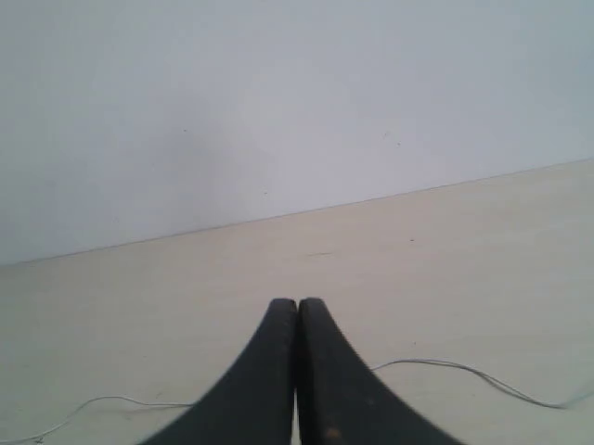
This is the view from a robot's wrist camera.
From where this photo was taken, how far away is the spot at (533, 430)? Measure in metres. The spot at (533, 430) sits about 0.312 m away.
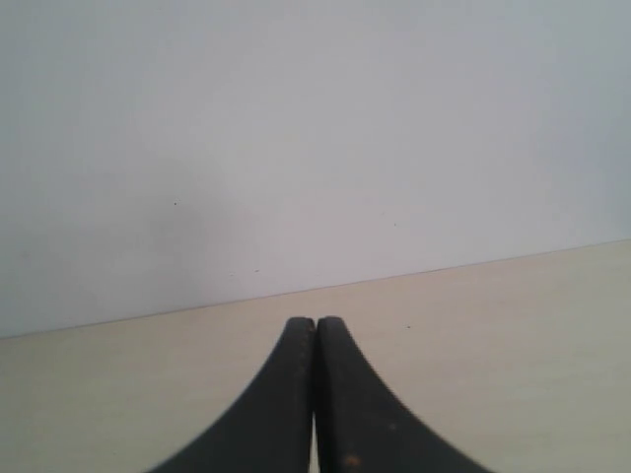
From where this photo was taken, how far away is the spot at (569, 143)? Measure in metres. The spot at (569, 143) sits about 0.639 m away.
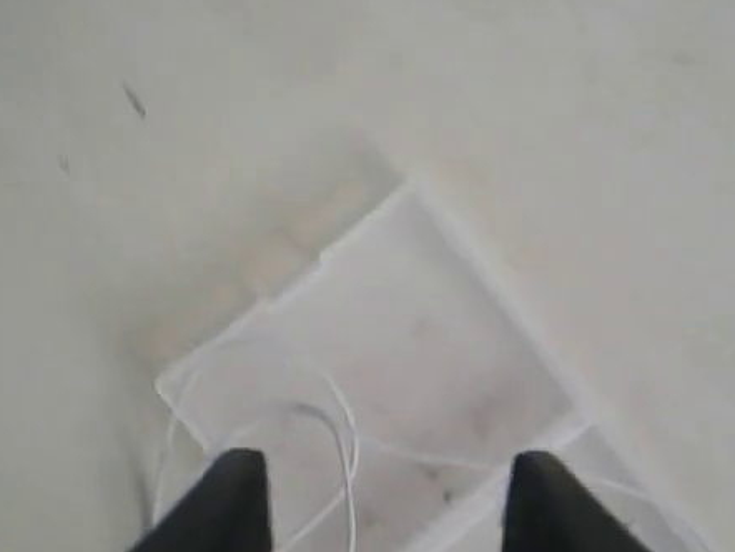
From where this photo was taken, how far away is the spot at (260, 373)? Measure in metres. The spot at (260, 373) sits about 0.284 m away.
